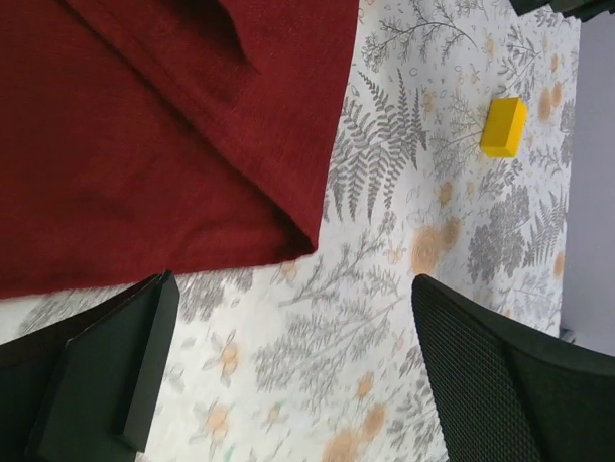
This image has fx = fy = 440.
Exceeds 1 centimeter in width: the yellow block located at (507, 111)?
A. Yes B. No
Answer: A
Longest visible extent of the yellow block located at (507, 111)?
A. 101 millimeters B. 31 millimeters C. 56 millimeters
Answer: C
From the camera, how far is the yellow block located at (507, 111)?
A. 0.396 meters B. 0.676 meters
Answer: A
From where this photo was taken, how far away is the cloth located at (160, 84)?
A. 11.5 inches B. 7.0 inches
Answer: B
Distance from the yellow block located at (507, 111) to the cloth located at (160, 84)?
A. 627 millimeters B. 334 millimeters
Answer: B
